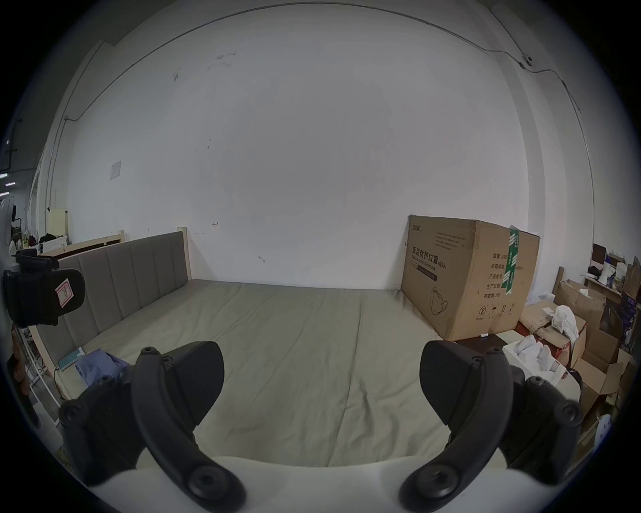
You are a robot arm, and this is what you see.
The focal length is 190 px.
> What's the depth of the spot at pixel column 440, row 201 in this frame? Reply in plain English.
About 1056 millimeters.
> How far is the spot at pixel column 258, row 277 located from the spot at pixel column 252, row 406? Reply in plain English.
Around 914 millimeters.
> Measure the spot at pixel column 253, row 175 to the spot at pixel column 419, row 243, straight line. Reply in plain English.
Somewhere around 1066 millimeters.
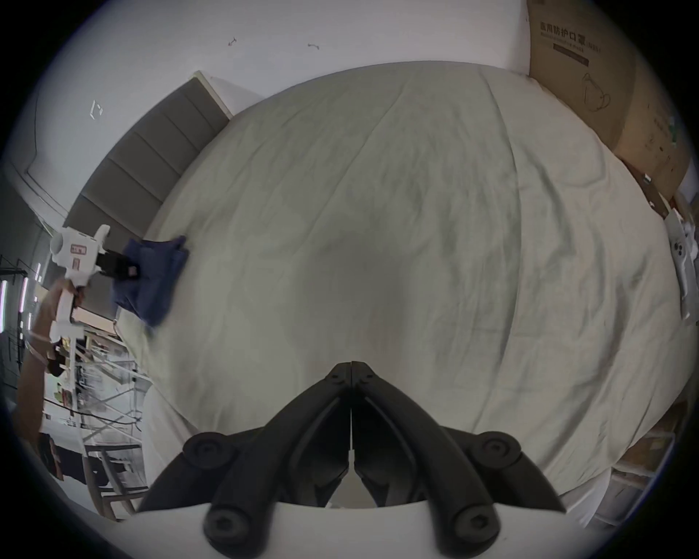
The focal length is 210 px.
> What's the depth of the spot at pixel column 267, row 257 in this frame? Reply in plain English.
About 236 millimeters.
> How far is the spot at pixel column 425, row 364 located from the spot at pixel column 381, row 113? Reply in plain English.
Around 416 millimeters.
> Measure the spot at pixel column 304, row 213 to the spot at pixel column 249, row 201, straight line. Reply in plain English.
Somewhere around 127 millimeters.
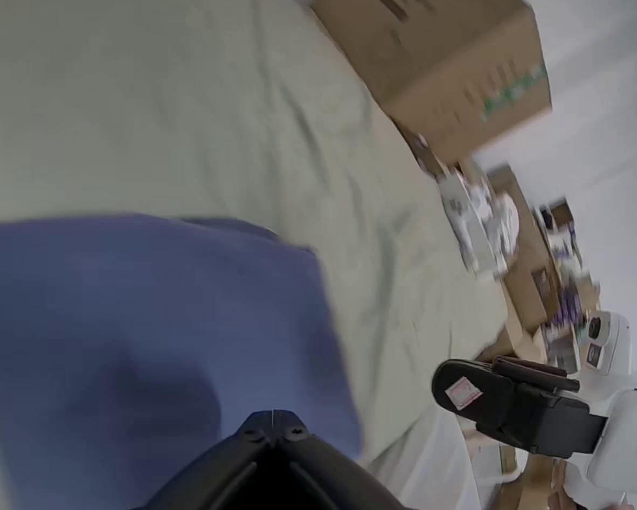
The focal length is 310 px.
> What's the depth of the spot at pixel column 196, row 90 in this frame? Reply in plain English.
About 264 millimeters.
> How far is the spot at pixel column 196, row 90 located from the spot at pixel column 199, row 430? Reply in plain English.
Around 296 millimeters.
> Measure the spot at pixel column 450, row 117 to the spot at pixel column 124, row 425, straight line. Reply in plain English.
Somewhere around 993 millimeters.
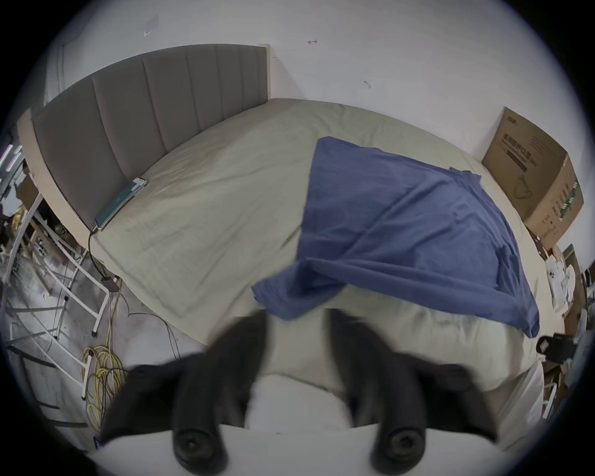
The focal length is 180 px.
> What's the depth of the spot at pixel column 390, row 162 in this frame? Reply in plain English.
About 376 millimeters.
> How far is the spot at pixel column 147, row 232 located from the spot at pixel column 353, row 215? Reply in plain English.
Around 336 millimeters.
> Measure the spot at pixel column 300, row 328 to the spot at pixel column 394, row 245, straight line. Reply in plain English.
Somewhere around 160 millimeters.
